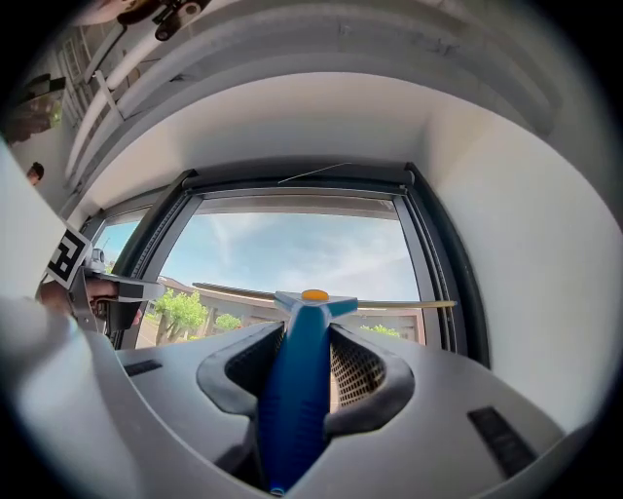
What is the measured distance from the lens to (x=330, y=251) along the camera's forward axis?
48.8cm

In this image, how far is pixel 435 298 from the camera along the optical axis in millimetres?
237

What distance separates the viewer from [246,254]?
0.49 m

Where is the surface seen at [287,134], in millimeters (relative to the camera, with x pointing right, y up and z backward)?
(-62, 382, -397)

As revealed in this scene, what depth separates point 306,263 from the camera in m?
0.48

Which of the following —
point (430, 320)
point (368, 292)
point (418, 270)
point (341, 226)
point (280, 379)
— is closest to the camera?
point (280, 379)

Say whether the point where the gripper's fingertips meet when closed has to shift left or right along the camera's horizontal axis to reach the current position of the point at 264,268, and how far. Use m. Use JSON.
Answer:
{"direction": "left", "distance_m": 0.134}

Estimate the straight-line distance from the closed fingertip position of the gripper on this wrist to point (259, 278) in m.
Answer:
0.38

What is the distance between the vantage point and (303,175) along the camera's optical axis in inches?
15.85

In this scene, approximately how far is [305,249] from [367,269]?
21.6 cm

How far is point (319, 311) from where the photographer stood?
98 mm

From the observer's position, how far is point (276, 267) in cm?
47.5

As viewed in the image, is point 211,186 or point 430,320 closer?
point 430,320

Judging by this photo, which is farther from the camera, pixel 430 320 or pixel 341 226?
pixel 341 226

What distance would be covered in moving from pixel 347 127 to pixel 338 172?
157 mm

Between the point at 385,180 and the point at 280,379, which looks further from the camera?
the point at 385,180

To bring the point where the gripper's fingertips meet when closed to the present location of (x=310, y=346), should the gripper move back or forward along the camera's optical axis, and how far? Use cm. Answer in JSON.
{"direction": "back", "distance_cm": 2.8}

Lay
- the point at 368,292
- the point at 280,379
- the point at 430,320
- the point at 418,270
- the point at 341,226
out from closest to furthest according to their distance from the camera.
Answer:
the point at 280,379
the point at 430,320
the point at 418,270
the point at 368,292
the point at 341,226

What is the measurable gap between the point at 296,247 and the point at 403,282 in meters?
0.36

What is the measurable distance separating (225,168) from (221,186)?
0.499 feet

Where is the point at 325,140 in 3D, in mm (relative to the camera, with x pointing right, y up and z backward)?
(61, 360, -406)

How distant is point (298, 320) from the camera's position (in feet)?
0.31

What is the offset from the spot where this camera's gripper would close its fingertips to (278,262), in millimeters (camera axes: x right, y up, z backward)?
(-86, 17, -375)

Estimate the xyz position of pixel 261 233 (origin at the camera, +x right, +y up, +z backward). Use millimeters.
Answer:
(-167, 68, -522)

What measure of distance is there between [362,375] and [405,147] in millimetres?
595

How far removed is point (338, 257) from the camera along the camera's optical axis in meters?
0.48

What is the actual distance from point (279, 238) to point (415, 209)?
437 millimetres
